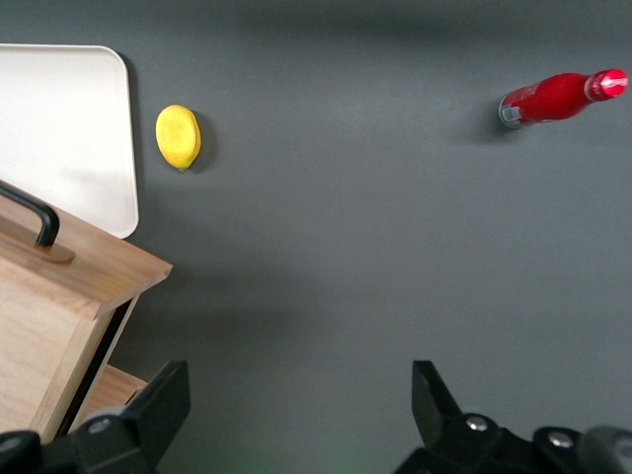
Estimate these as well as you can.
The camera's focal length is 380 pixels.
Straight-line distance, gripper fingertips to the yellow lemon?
Around 440 mm, I'd say.
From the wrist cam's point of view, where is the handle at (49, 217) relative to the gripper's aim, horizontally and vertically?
The move is 210 mm left and 49 mm up.
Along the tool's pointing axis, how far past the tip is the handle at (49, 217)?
Roughly 156 mm.
